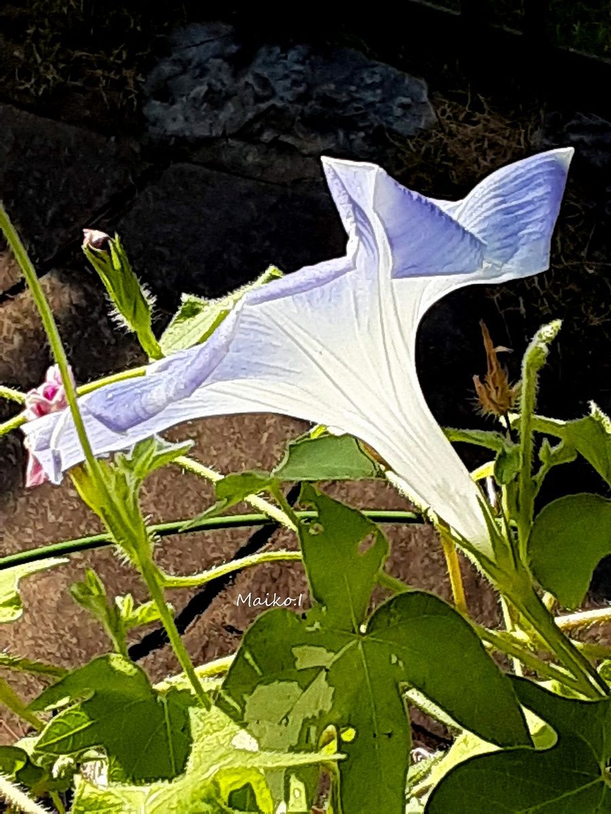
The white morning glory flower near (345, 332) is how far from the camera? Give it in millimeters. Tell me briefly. The white morning glory flower near (345, 332) sits 247 mm from the camera.
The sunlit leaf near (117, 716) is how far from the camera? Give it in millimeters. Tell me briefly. The sunlit leaf near (117, 716) sits 273 mm from the camera.
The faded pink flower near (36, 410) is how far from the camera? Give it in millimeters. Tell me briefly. The faded pink flower near (36, 410) sits 273 mm from the camera.
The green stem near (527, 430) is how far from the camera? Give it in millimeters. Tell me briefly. The green stem near (527, 430) sits 259 mm from the camera.
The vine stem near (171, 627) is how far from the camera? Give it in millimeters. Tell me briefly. The vine stem near (171, 627) sits 253 mm from the camera.
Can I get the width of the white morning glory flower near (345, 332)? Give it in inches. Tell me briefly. The width across the white morning glory flower near (345, 332) works out to 3.5 in.
